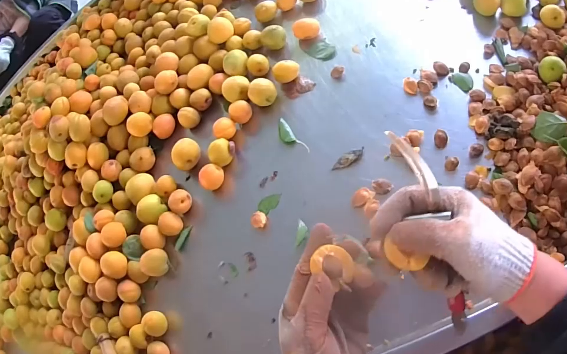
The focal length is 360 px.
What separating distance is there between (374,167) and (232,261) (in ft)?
0.75

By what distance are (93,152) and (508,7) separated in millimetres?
740

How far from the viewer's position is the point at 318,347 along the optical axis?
0.863 ft

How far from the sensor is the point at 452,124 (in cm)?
43.9

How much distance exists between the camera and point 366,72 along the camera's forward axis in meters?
0.51

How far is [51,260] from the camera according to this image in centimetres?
55.9

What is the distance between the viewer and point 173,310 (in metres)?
0.50

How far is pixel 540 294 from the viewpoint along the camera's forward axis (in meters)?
0.22

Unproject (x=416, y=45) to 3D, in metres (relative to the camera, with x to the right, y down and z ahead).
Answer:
(0.194, -0.205, 0.500)

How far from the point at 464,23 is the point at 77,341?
84.1cm

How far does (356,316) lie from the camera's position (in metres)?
0.28

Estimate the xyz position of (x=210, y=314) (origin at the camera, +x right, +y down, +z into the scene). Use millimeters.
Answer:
(-108, 186, 472)

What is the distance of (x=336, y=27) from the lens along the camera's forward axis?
0.56 m

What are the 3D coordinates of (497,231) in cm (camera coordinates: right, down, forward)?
(15.7, 4.0, 23.2)

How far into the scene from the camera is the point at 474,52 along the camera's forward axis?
471 mm
